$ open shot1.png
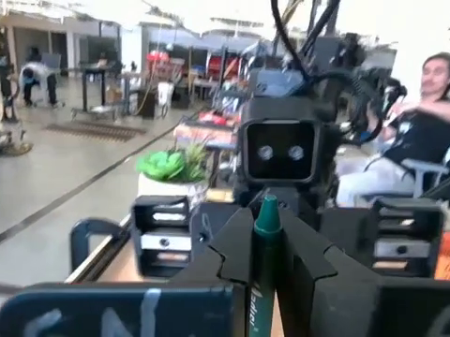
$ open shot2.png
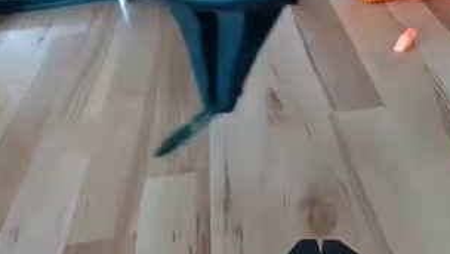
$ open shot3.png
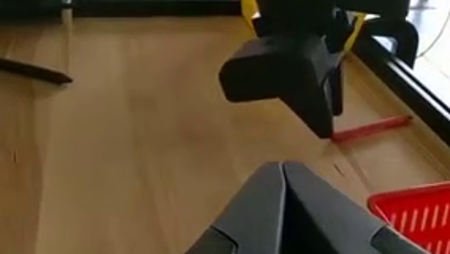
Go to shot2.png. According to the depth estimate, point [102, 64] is 0.47 metres from the camera.
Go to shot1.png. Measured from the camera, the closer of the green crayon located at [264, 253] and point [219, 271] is point [219, 271].
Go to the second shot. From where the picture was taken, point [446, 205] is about 0.26 metres away.
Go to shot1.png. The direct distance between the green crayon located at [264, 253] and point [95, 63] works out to 5.37 metres.
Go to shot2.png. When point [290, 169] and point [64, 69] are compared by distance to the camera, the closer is point [290, 169].
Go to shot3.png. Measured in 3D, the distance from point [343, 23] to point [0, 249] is 0.25 metres.
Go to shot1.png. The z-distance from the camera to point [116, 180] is 3.11 metres.
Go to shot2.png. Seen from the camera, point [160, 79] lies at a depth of 0.43 metres.
